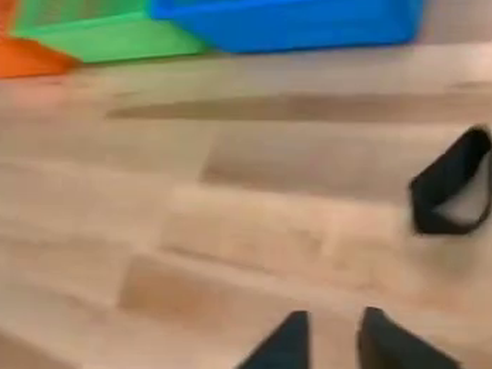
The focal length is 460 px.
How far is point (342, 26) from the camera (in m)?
0.230
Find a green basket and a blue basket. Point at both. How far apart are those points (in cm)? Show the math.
Green basket: at (99, 28), depth ≈ 28.8 cm
Blue basket: at (245, 23), depth ≈ 24.4 cm
Difference in the image plane ≈ 9.8 cm
Depth difference = 28.8 − 24.4 = 4.4 cm
Straight-line distance = √(difference in the image plane² + depth difference²) = √(9.8² + 4.4²) = 10.7 cm
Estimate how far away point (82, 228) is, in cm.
33.8
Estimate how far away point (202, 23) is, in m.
0.249
